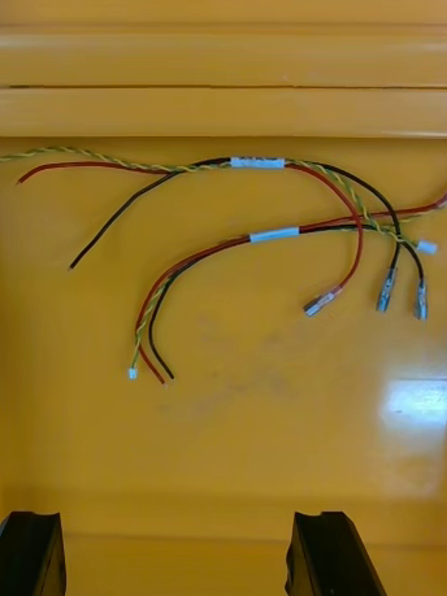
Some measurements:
**Measured from the camera, is the spot at pixel (309, 444) farther than the spot at pixel (408, 62)?
A: Yes B: No**
A

**I'd like the distance from the camera to the spot at pixel (112, 144).
A: 0.9 in B: 4.2 in C: 8.9 in D: 2.0 in**
C

**In the actual world, the spot at pixel (408, 62) is how far from the spot at pixel (52, 295)?
A: 7.5 in B: 2.5 in C: 4.3 in**
A

**What's the distance from my viewpoint to the spot at pixel (52, 295)?
A: 6.8 in B: 4.5 in C: 15.3 in D: 10.2 in**
D

**For this image, determine the depth of the spot at pixel (173, 272).
A: 6.2 in B: 26.2 in C: 10.0 in D: 16.2 in**
C

**From the camera, how far is the spot at pixel (172, 159)?
A: 9.1 in B: 18.7 in C: 4.4 in**
A

